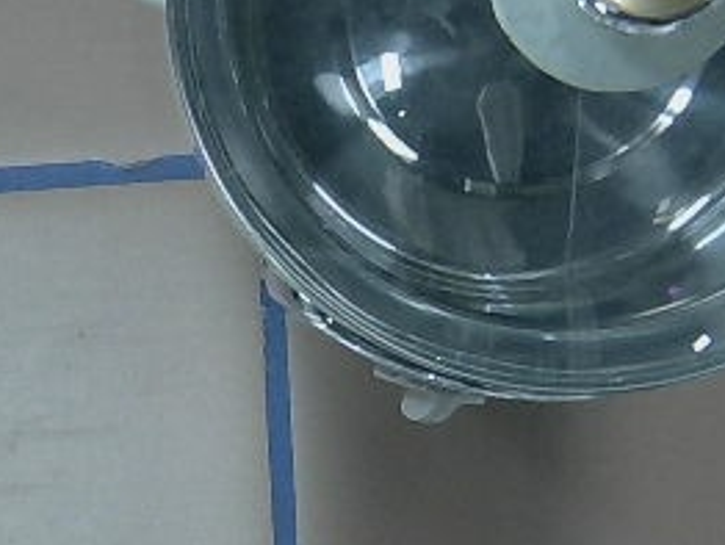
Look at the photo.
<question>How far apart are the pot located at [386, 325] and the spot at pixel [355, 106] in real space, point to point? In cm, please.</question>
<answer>8.5 cm.</answer>
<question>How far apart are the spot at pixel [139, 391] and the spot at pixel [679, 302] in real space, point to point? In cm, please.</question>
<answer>21.8 cm.</answer>
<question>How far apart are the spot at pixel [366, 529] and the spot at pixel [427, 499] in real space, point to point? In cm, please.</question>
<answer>2.8 cm.</answer>
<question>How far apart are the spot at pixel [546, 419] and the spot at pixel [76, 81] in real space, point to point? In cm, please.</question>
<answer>23.1 cm.</answer>
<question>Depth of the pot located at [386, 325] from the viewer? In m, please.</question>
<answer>0.387 m.</answer>
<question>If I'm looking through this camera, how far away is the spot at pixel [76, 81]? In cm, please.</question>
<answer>50.0 cm.</answer>
